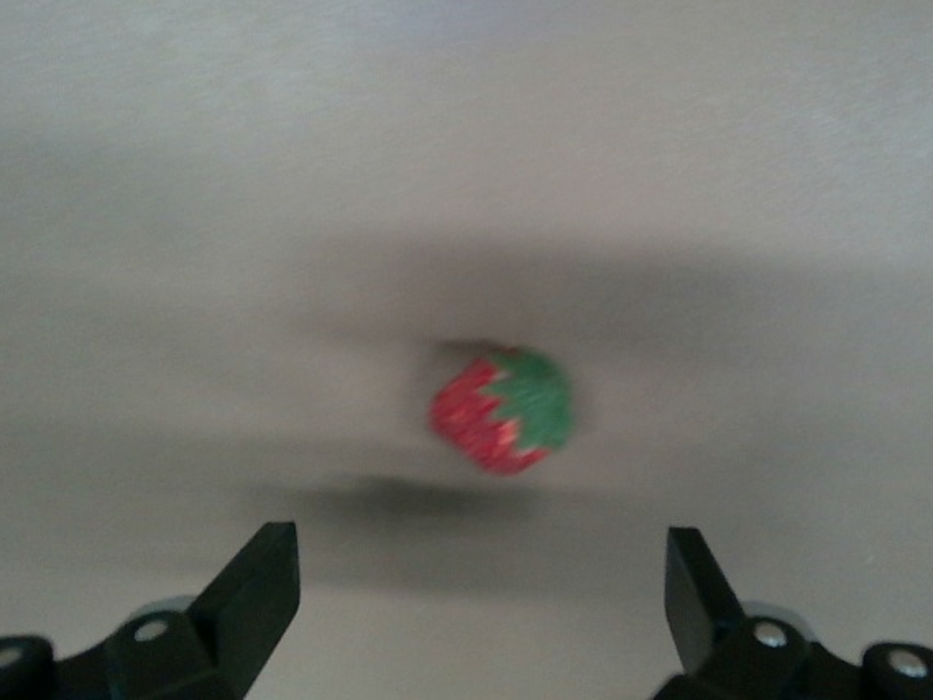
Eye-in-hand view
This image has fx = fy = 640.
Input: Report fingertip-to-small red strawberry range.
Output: 3.3 centimetres
